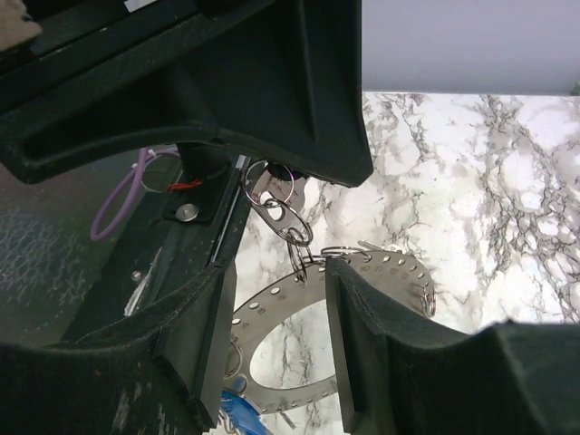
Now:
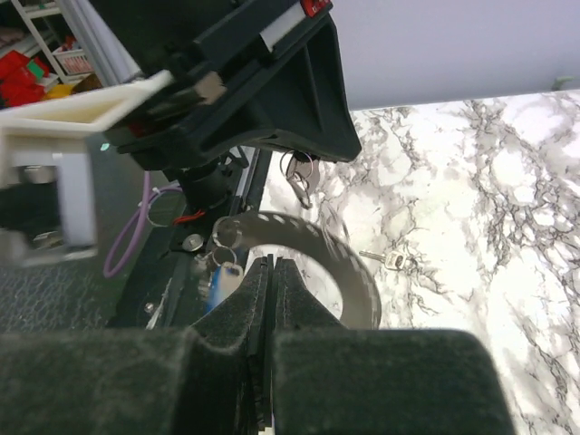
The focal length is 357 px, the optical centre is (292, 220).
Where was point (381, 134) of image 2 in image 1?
[391, 120]
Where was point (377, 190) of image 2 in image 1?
[382, 179]
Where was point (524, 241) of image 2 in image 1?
[525, 249]
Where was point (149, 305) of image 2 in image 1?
[137, 274]
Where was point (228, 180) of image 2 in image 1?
[228, 151]
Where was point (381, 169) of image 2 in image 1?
[388, 157]
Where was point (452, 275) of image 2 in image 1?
[450, 276]
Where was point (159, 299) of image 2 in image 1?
[147, 268]
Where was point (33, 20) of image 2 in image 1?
out of view
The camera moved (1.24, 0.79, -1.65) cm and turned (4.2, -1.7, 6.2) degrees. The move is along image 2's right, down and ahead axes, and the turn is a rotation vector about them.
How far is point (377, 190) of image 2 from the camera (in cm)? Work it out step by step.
In image 1: (382, 179)
Lens distortion: small
Without the rotation = (382, 179) rotated by (-4.2, 1.7, -6.2) degrees = (389, 195)
Shift in x = 389 - 377 = 12 px
Pixels from centre = 389 - 292 = 97 px
Depth = (focal length * move right - pixels from centre * move ahead) / shift = (357 * 1.24 - 97 * (-1.65)) / 12 = (442.68 - (-160.05)) / 12 = 602.73 / 12 = 50.2 cm
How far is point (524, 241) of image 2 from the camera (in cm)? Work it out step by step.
In image 1: (525, 249)
Lens distortion: small
Without the rotation = (525, 249) rotated by (-4.2, 1.7, -6.2) degrees = (545, 250)
Shift in x = 545 - 524 = 21 px
Pixels from centre = 545 - 292 = 253 px
Depth = (focal length * move right - pixels from centre * move ahead) / shift = (357 * 1.24 - 253 * (-1.65)) / 21 = (442.68 - (-417.45)) / 21 = 860.13 / 21 = 41.0 cm
